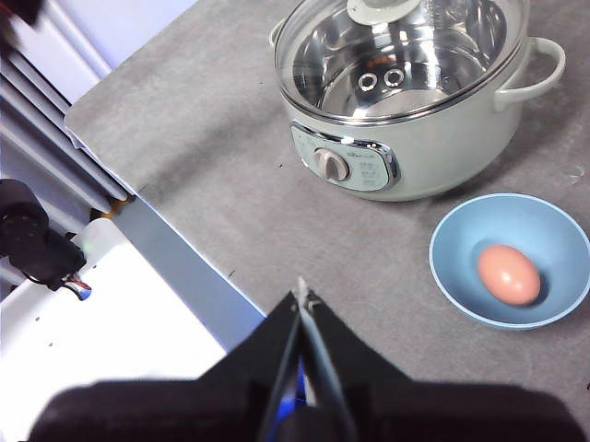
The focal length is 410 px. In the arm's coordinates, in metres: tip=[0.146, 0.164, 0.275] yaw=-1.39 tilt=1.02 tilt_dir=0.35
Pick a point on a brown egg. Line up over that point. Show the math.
Brown egg: at (509, 273)
Going straight down, the gripper lands at: (385, 437)
Error right in the image ≈ 0.121 m
Error up in the image ≈ 0.115 m
Image right, in the arm's axes = (cos(yaw), sin(yaw)) = (cos(-1.39), sin(-1.39)) = (0.180, -0.984)
Image up, in the arm's axes = (-sin(yaw), cos(yaw)) = (0.984, 0.180)
Move = error right * image right + error up * image up = 0.121 * (0.180, -0.984) + 0.115 * (0.984, 0.180) = (0.135, -0.098) m
New position = tip + move = (0.146, 0.164) + (0.135, -0.098) = (0.281, 0.066) m
Distance to move = sqrt(0.135^2 + (-0.098)^2) = 0.167 m
Lined up before moving (within 0.02 m)? 0.167 >= 0.02, so no
